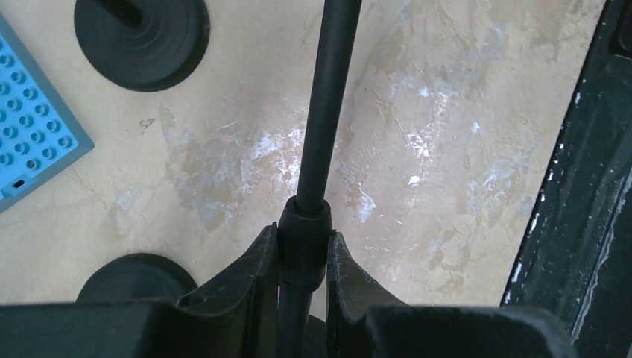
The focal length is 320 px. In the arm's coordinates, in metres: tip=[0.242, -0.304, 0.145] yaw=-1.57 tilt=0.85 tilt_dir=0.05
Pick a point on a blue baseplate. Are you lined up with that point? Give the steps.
Blue baseplate: at (30, 142)
Going straight down, the gripper lands at: (303, 234)
Offset right in the image ~ -0.237 m
Offset up in the image ~ 0.054 m
Image right, in the arm's axes = (cos(yaw), sin(yaw)) = (cos(-1.57), sin(-1.57)) = (0.001, -1.000)
Image up, in the arm's axes = (-sin(yaw), cos(yaw)) = (1.000, 0.001)
Move = offset right * image right + offset up * image up = -0.237 * (0.001, -1.000) + 0.054 * (1.000, 0.001) = (0.054, 0.237) m
Goal = tip + move = (0.242, -0.304) + (0.054, 0.237) = (0.296, -0.067) m
Length of the move = sqrt(0.054**2 + 0.237**2) = 0.243 m
Lined up (within 0.02 m)? 0.243 >= 0.02, so no
